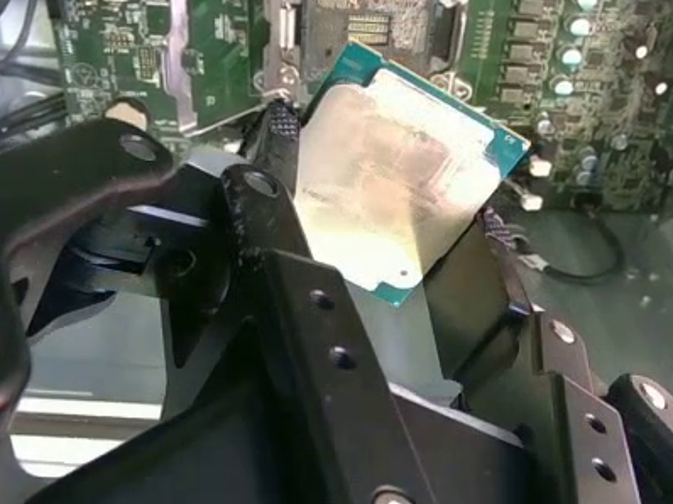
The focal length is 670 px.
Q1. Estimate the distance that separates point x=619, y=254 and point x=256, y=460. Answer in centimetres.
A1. 29.2 cm

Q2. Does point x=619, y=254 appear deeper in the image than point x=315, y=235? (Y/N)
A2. Y

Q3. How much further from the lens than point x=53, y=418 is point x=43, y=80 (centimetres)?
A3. 9.5 cm

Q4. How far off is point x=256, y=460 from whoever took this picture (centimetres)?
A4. 6.9 cm

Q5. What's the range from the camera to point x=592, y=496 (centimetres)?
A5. 7.9 cm

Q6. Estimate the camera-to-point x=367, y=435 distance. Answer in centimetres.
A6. 6.9 cm

